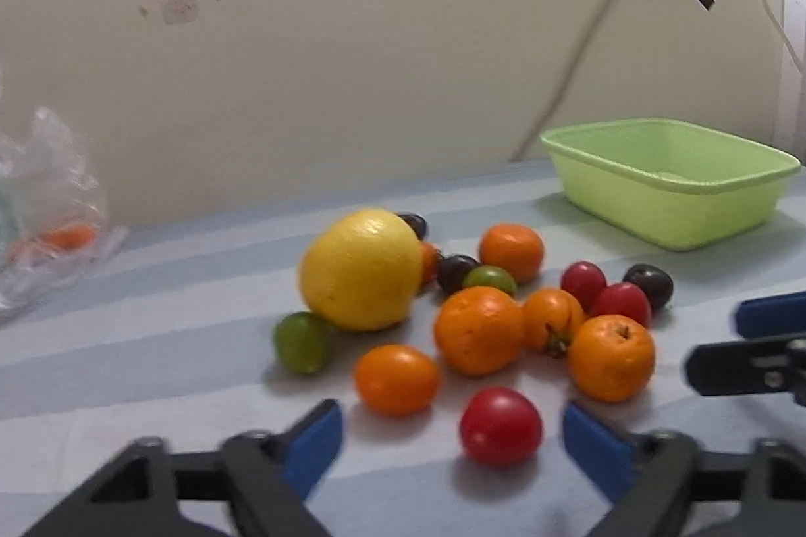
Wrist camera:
**the red tomato how wide**
3 cm

**Estimate how far from the lens the green stem is.**
21 cm

**From this photo, how wide is the big yellow citrus?**
6 cm

**How far is the small lime from where the picture was taken?**
22 cm

**From the striped cloth at (118, 369), how far is the small lime at (303, 343)?**
13 cm

